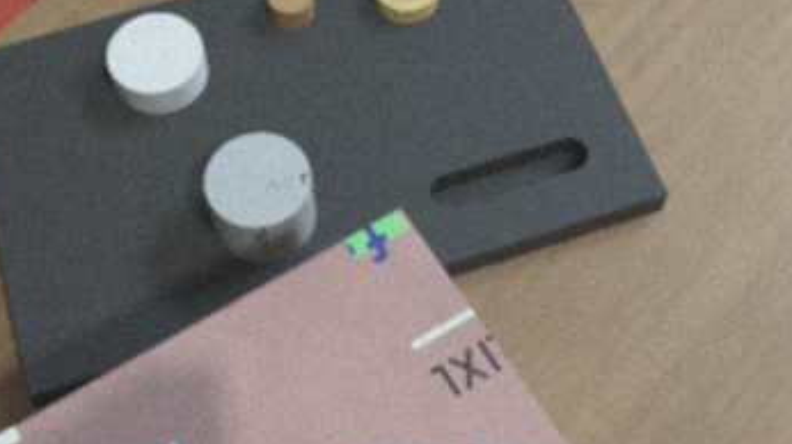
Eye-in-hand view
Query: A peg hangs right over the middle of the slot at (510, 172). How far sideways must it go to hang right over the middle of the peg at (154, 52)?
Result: 0.10 meters
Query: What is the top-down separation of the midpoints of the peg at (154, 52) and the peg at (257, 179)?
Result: 0.05 meters
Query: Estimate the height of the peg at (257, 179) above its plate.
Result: 0.02 meters
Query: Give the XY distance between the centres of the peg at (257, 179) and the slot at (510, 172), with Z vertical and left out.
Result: 0.07 meters
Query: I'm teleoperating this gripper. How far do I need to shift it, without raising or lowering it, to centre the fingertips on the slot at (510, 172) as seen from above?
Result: 0.13 meters
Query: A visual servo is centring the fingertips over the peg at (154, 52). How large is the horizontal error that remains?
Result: 0.18 meters
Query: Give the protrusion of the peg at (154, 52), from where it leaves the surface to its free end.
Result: 0.01 meters
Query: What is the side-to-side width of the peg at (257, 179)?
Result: 0.03 meters
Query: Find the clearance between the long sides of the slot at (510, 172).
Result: 0.01 meters
